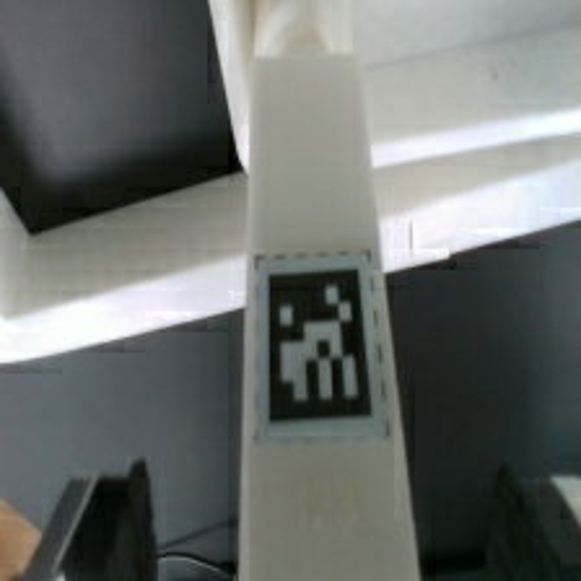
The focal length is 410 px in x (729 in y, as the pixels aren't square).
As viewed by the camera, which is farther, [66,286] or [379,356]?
[66,286]

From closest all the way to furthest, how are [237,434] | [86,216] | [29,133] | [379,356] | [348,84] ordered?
[379,356]
[348,84]
[29,133]
[86,216]
[237,434]

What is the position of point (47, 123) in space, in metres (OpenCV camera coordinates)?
(-0.107, -0.040, 0.178)

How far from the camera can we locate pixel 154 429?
0.31 meters

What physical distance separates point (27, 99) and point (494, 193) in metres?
0.19

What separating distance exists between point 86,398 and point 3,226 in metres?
0.11

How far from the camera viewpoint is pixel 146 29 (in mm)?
159

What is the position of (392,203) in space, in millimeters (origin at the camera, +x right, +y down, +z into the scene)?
(39, -18, 163)

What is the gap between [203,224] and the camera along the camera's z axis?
7.32 inches

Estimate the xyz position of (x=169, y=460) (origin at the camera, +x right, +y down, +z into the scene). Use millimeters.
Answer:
(-101, 79, 332)

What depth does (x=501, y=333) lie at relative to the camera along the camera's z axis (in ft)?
0.83

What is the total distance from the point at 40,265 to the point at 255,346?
0.16 metres

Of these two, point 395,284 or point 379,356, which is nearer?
point 379,356

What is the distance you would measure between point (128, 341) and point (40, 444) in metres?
0.12

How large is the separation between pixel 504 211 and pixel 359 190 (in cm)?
9.4

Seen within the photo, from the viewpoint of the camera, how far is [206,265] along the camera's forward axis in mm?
177

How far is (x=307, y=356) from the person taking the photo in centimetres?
8.5

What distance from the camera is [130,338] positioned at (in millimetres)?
255

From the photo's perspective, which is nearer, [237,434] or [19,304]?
[19,304]

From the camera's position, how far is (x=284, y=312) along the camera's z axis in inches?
3.48

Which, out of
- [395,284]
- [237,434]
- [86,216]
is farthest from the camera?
[237,434]

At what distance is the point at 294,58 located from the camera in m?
0.12

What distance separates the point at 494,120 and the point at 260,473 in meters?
0.12
